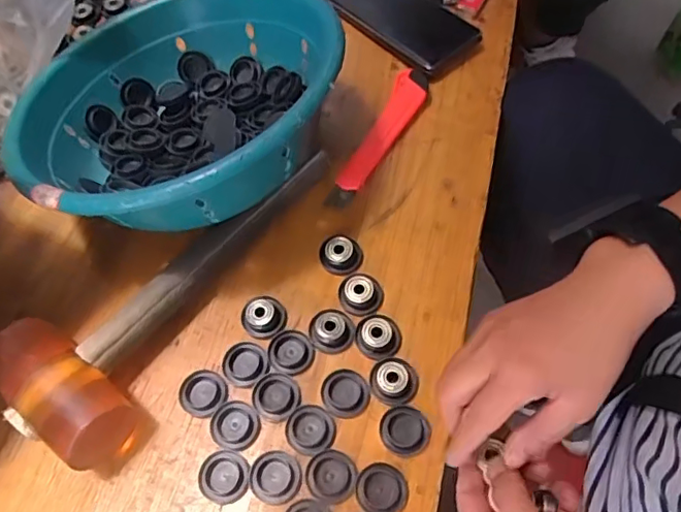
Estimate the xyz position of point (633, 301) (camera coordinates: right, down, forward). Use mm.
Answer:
(162, 25, 323)

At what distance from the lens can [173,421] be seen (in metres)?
0.41

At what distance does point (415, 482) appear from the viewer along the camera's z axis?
0.38m

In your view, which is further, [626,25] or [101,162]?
[626,25]

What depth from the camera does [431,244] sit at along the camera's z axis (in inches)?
18.49

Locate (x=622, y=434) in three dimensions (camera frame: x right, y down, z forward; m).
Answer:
(0.212, 0.134, 0.439)

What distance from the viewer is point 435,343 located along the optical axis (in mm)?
424

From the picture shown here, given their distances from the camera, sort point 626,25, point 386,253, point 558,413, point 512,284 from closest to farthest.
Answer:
1. point 558,413
2. point 386,253
3. point 512,284
4. point 626,25

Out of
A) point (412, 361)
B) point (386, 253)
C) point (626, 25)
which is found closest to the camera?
point (412, 361)

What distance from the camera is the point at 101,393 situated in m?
0.38

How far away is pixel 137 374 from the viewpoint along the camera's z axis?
43.3 centimetres

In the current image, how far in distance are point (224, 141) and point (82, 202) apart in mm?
147

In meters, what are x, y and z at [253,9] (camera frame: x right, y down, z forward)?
(-0.076, -0.216, 0.511)

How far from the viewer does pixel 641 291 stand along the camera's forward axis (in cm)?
32.5

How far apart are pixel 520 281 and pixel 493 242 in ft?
0.19

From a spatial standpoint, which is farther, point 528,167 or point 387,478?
point 528,167

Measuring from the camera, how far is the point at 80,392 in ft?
1.22

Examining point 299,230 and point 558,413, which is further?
point 299,230

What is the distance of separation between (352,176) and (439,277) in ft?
0.38

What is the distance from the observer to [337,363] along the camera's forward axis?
0.42m

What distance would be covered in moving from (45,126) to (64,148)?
2.7 cm

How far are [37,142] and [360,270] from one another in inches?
10.55

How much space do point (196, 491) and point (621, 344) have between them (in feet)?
0.92
